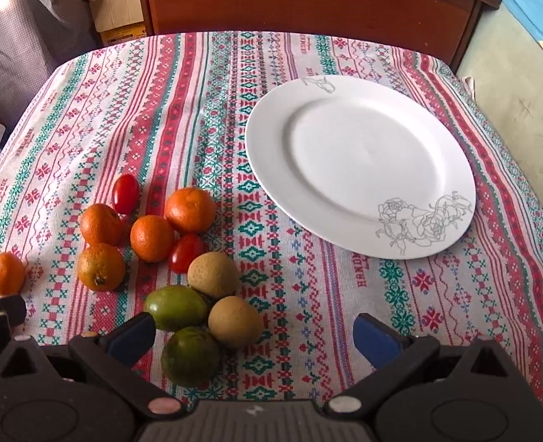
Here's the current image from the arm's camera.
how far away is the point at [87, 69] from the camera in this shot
About 322 mm.
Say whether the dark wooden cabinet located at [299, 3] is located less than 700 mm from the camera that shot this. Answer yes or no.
Yes.
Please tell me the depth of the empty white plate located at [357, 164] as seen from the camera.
About 238 mm.
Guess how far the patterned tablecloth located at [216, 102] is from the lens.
About 290 mm.
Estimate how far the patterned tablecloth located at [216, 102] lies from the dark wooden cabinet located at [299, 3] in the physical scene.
About 182 mm.
